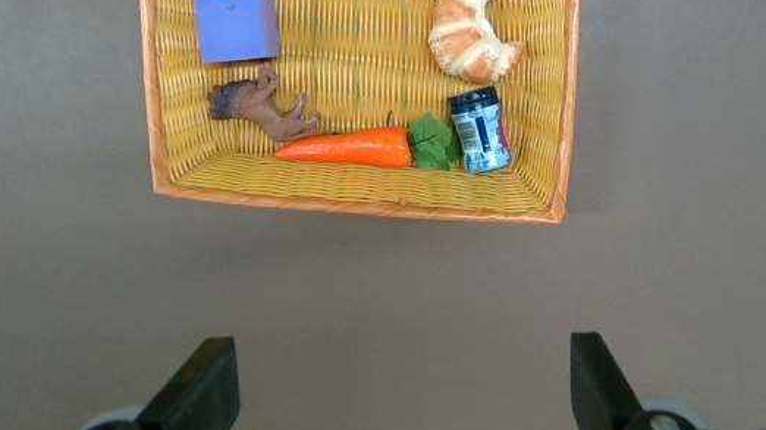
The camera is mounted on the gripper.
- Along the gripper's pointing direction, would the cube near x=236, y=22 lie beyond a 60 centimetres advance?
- no
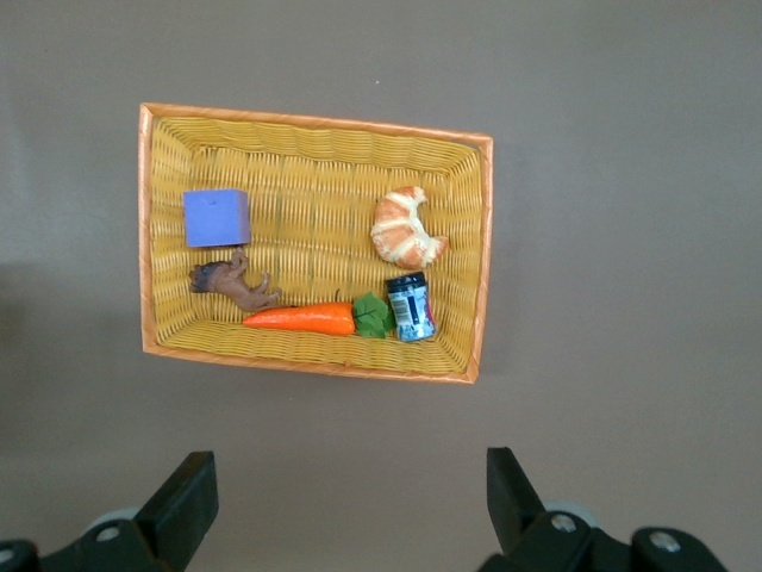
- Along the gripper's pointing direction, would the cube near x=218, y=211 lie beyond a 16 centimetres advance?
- yes
